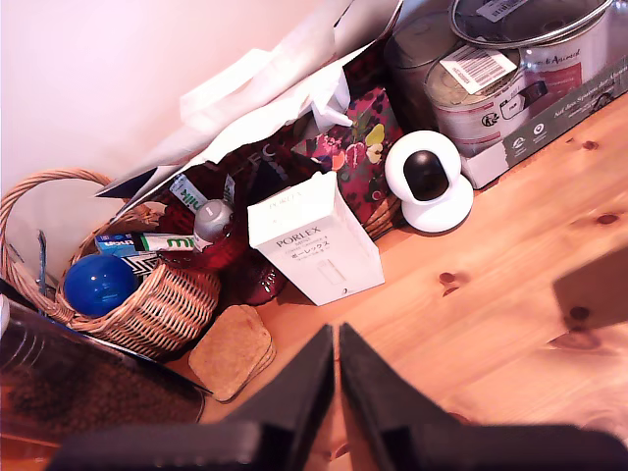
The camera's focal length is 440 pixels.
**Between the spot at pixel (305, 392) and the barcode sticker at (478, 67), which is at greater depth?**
The barcode sticker at (478, 67).

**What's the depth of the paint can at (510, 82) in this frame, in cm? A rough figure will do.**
Approximately 47 cm.

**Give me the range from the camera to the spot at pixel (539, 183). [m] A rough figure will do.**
Approximately 0.51 m.

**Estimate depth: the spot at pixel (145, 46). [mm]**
Approximately 526 mm.

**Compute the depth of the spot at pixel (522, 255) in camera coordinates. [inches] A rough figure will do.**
Approximately 18 in.

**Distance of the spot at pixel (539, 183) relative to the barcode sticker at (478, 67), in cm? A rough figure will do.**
Approximately 15 cm.

